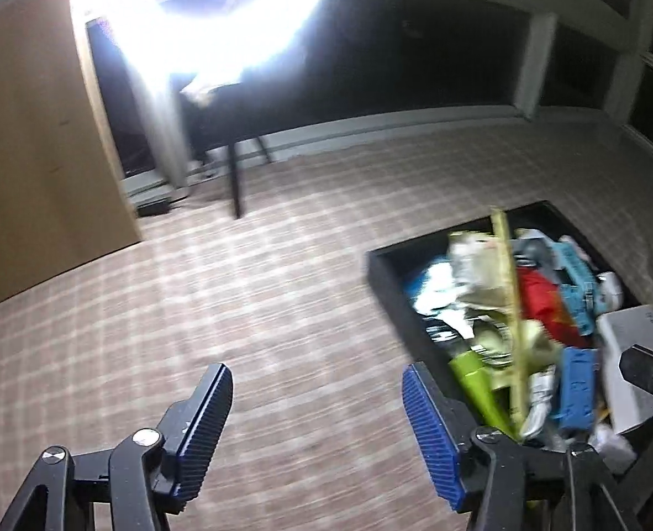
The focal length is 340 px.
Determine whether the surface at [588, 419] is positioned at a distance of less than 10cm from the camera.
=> No.
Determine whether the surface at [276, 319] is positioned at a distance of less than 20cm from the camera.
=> No.
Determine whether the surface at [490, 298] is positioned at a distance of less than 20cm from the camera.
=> No.
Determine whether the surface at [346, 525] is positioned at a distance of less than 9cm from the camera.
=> No.
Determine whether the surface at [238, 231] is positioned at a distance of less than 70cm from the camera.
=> Yes.
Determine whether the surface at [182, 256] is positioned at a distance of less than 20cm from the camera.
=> No.
